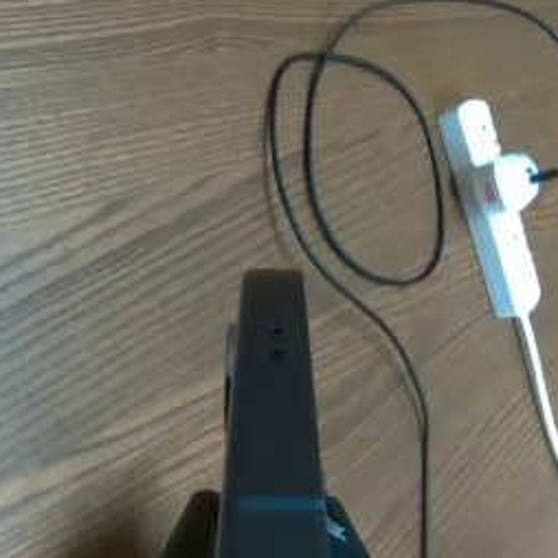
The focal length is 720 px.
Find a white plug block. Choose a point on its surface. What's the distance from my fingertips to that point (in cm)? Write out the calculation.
Where the fingertips would meet: pixel (269, 528), depth: about 9.5 cm
White plug block: pixel (497, 187), depth: about 62.9 cm
Forward = object depth - fingertip depth = 62.9 - 9.5 = 53.4 cm
Right of the fingertips: about 19.6 cm
Down from the fingertips: about -11.1 cm
Straight-line distance = sqrt(forward^2 + right^2 + down^2) = sqrt(53.4^2 + 19.6^2 + (-11.1)^2) = 58.0 cm
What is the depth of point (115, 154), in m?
0.424
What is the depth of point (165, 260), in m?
0.440
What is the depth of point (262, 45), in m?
0.519
